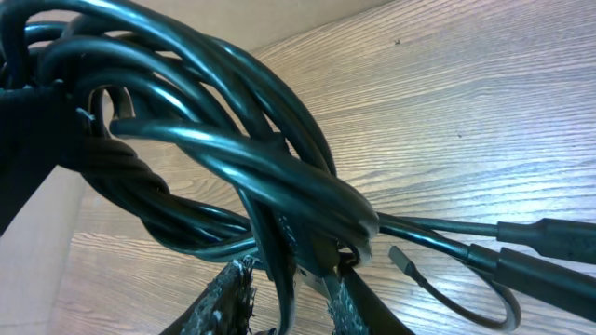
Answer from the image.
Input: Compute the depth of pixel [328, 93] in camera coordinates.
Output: Depth: 460mm.
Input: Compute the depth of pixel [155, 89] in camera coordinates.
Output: Depth: 73mm.
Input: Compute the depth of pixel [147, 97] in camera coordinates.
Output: Depth: 77mm.
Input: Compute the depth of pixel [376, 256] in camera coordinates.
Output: Depth: 360mm.
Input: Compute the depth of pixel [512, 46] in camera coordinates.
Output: Depth: 337mm.
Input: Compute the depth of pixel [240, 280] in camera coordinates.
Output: Depth: 80mm.
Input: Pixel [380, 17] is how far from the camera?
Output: Close to 443mm.
